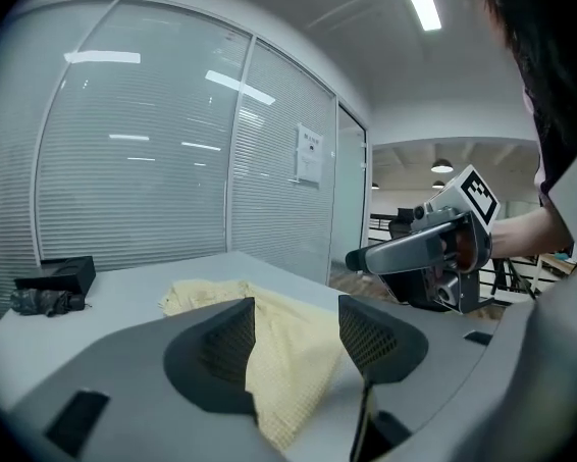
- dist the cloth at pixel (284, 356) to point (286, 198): 103.7cm
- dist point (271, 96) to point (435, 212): 127.1cm
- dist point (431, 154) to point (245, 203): 475.5cm
